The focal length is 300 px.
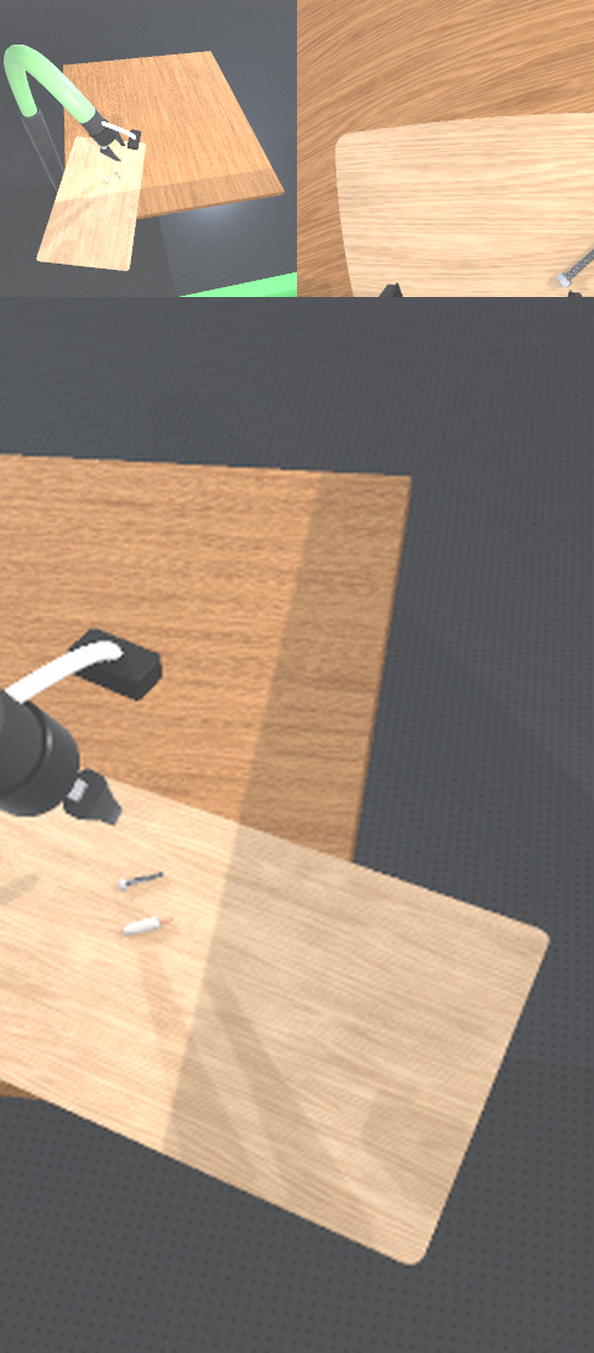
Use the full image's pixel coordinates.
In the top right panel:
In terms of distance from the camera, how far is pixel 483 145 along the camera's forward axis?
186 mm

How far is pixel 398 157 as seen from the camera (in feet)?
0.665

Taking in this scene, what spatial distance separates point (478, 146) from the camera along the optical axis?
18.7cm

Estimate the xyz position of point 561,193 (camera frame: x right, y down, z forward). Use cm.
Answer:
(6.9, 2.7, 17.0)

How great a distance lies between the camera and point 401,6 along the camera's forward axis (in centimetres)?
21.2

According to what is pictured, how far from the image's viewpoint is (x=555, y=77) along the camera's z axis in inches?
6.95

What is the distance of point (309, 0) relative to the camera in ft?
0.795

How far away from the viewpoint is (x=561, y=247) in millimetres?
168

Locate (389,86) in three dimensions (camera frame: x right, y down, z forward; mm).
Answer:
(-40, -43, 209)

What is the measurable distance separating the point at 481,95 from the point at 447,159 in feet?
0.149

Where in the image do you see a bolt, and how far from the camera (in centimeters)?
[581,264], 15.8 centimeters

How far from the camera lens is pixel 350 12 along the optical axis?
22.6 centimetres
